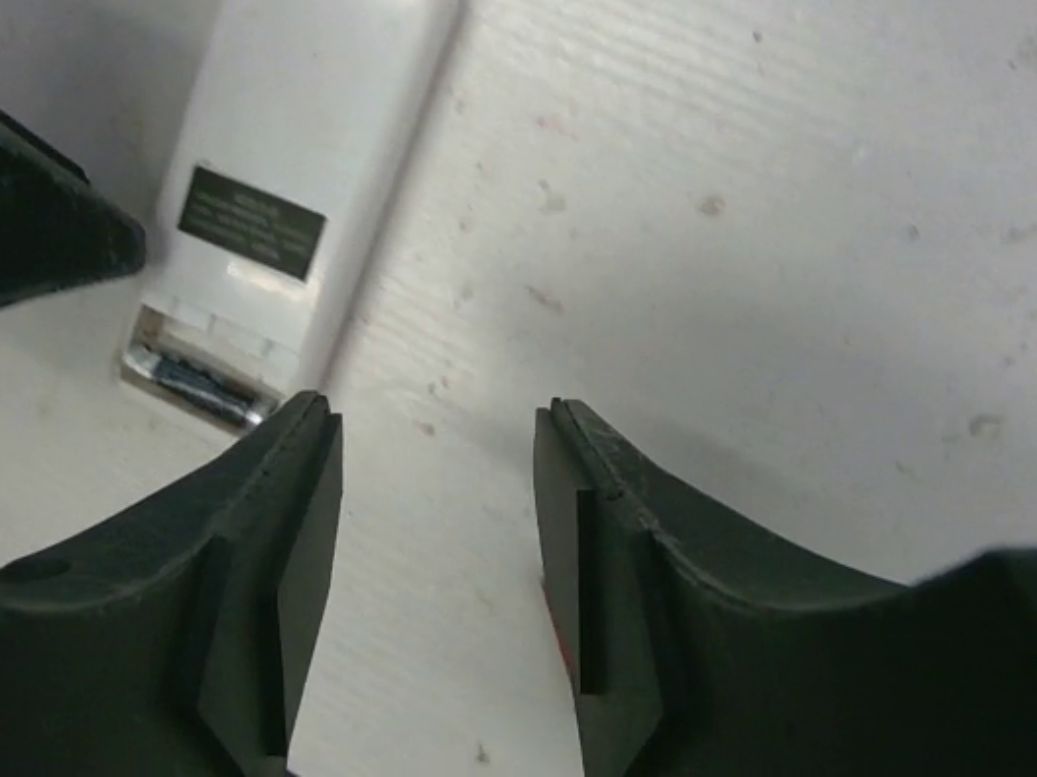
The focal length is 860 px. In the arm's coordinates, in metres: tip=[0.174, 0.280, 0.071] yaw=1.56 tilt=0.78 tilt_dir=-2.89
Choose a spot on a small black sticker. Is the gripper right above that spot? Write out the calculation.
Small black sticker: pixel (235, 215)
Going straight down, the gripper lands at: (508, 343)
Gap right in the image ≈ -0.064 m
Gap up in the image ≈ 0.032 m
Image right, in the arm's axes = (cos(yaw), sin(yaw)) = (cos(1.56), sin(1.56)) = (0.011, 1.000)
Image up, in the arm's axes = (-sin(yaw), cos(yaw)) = (-1.000, 0.011)
Move = gap right × image right + gap up × image up = -0.064 × (0.011, 1.000) + 0.032 × (-1.000, 0.011) = (-0.033, -0.064) m
New position = tip + move = (0.174, 0.280) + (-0.033, -0.064) = (0.141, 0.216) m
Distance to move = √((-0.033)² + (-0.064)²) = 0.072 m
Lined up (within 0.02 m)? 0.072 ≥ 0.02, so no
